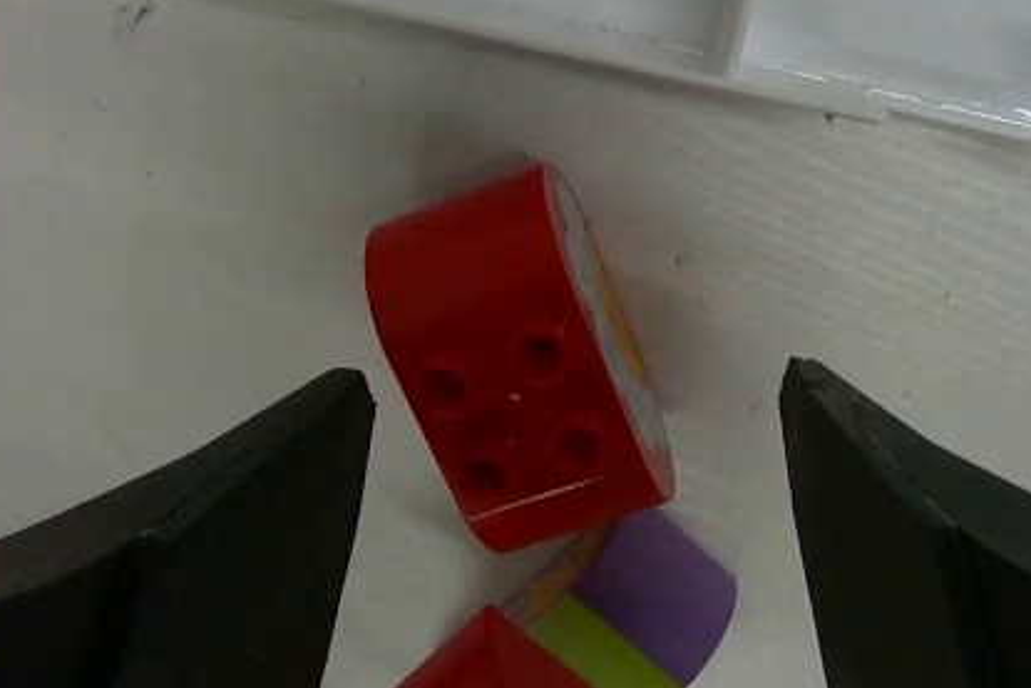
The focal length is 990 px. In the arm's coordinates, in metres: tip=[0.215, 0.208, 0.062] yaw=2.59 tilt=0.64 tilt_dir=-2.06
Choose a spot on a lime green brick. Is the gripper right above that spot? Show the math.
Lime green brick: at (567, 629)
Going straight down, the gripper lands at: (574, 381)
Gap right in the image ~ -0.004 m
Gap up in the image ~ -0.053 m
Image right, in the arm's axes = (cos(yaw), sin(yaw)) = (cos(2.59), sin(2.59)) = (-0.852, 0.524)
Image up, in the arm's axes = (-sin(yaw), cos(yaw)) = (-0.524, -0.852)
Move = gap right * image right + gap up * image up = -0.004 * (-0.852, 0.524) + (-0.053) * (-0.524, -0.852) = (0.031, 0.043) m
Goal = tip + move = (0.215, 0.208) + (0.031, 0.043) = (0.246, 0.251) m
Distance to move = sqrt(0.031**2 + 0.043**2) = 0.053 m
Lined up (within 0.02 m)? 0.053 >= 0.02, so no
